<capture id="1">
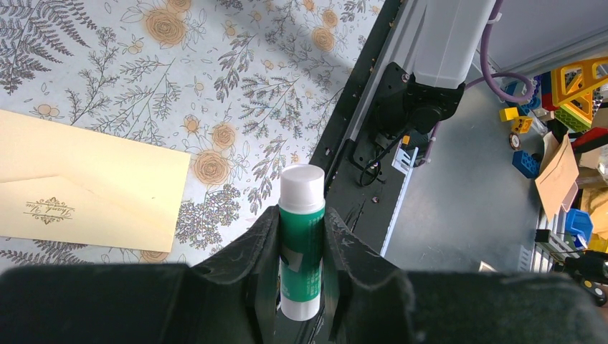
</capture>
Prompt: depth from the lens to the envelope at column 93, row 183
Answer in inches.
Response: Roughly 11.9in from the viewpoint.

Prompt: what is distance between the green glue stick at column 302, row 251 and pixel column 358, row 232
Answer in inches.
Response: I'd say 12.7in.

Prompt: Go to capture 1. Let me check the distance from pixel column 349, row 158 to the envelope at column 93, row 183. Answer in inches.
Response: About 12.3in apart.

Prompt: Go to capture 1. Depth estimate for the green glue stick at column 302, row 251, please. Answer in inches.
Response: Approximately 5.1in.

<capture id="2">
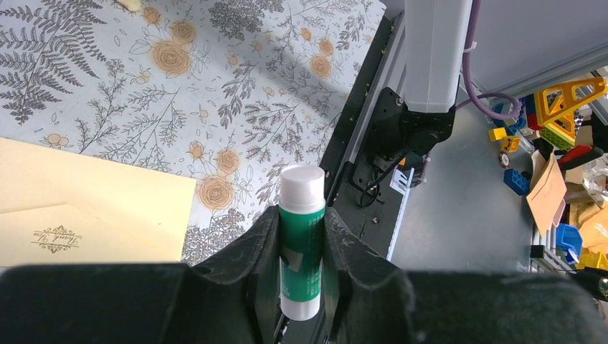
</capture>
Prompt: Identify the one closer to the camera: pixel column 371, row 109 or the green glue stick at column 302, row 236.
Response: the green glue stick at column 302, row 236

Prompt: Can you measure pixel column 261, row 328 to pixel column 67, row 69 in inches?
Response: Somewhere around 14.3in.

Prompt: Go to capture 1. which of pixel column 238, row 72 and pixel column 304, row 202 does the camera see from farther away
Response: Probably pixel column 238, row 72.

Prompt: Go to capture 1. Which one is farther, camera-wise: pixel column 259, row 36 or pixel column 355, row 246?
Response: It would be pixel column 259, row 36.

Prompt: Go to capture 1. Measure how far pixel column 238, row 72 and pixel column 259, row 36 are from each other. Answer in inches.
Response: The distance is about 2.5in.

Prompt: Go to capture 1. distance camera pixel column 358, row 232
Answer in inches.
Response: Looks like 17.3in.

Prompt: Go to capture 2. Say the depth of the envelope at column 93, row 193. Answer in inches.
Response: I'd estimate 11.9in.

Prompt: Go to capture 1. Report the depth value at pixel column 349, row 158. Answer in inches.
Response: It's roughly 17.7in from the lens.

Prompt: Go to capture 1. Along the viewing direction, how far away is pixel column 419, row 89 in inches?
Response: The camera is 14.2in from pixel column 419, row 89.

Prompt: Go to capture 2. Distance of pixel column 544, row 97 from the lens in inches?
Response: Roughly 28.2in from the viewpoint.

